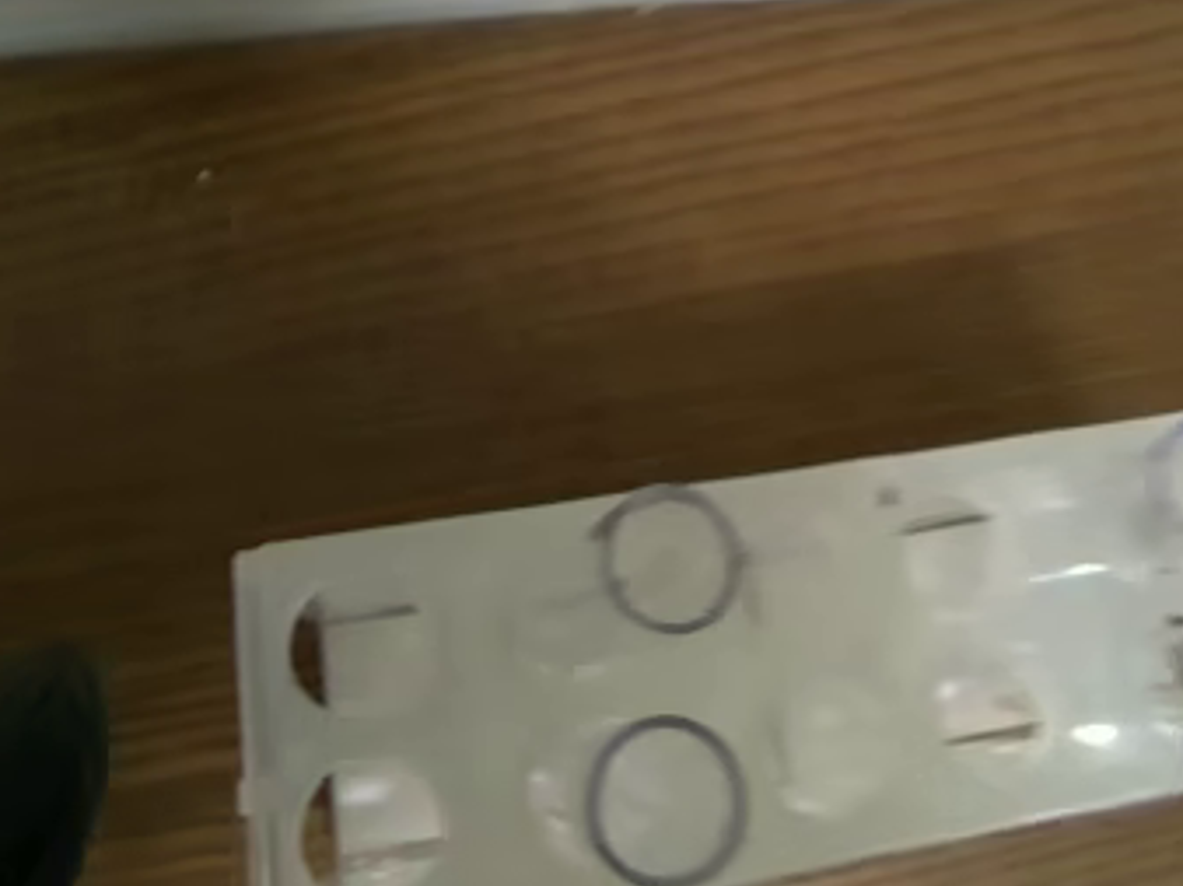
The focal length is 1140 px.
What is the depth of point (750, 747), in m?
0.161
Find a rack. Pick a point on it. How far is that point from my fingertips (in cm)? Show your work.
Where the fingertips would meet: at (647, 714), depth ≈ 9.6 cm
Rack: at (845, 681), depth ≈ 16.6 cm
Ahead = object depth - fingertip depth = 16.6 - 9.6 = 7.0 cm
Right of the fingertips ≈ 2.9 cm
Down from the fingertips ≈ 2.1 cm
Distance = sqrt(ahead^2 + right^2 + down^2) = sqrt(7.0^2 + 2.9^2 + 2.1^2) = 7.9 cm
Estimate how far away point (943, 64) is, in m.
0.312
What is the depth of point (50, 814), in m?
0.091
